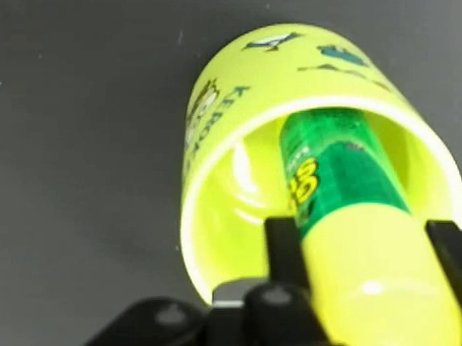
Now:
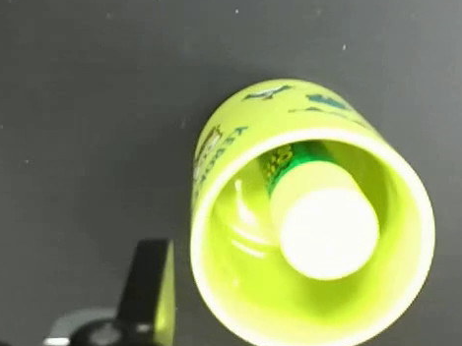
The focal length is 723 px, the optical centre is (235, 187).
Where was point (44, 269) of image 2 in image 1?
[26, 214]
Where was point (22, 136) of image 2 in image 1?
out of view
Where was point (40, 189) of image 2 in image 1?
[18, 122]
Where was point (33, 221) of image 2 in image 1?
[10, 159]
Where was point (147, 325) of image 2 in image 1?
on the gripper
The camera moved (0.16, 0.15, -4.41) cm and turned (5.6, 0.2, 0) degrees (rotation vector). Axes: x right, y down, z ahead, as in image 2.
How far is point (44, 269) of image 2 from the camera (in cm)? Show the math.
Same point in image 1: (26, 214)
Lens distortion: small
With the camera's turn undone = (26, 214) rotated by (-5.6, -0.2, 0) degrees = (21, 285)
Disparity in x = 21 - 44 = -23 px
Pixels from centre = 21 - 235 = -214 px
Depth = (focal length * move right - pixels from centre * move ahead) / disparity = (723 * 0.16 - (-214) * (-4.41)) / (-23) = (115.68 - 943.74) / (-23) = -828.06 / (-23) = 36.0 cm
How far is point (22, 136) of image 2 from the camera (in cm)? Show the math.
Same point in image 1: out of view, so can't triangulate
Estimated depth: about 33.2 cm
